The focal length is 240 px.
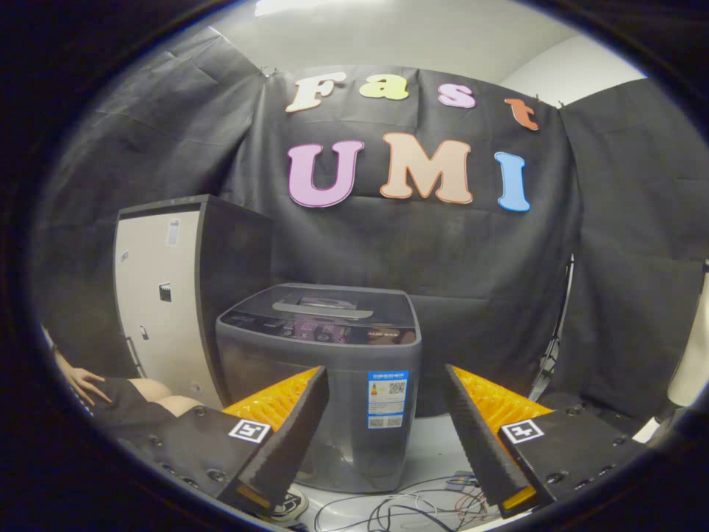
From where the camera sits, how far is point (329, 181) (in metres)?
0.834

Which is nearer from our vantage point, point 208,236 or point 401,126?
point 208,236

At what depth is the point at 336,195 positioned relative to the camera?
82.5 cm

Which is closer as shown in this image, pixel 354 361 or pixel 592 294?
pixel 354 361

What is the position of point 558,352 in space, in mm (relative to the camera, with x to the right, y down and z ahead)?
(986, 493, 799)

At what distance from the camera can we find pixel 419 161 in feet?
2.471

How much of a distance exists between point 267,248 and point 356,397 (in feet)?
1.609

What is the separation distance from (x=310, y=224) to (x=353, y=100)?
2.158ft

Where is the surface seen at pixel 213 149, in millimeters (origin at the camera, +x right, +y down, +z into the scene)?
(-579, -521, 726)

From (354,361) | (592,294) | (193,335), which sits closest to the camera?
(354,361)

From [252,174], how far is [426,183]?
68.8 centimetres

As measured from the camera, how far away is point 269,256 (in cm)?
66.5

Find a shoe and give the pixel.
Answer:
(288,505)

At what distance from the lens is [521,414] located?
0.066 m

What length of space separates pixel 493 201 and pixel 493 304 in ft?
1.466

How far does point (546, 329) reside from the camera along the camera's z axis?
0.824 metres

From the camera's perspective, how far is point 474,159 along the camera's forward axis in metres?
0.746

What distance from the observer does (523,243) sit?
0.746m
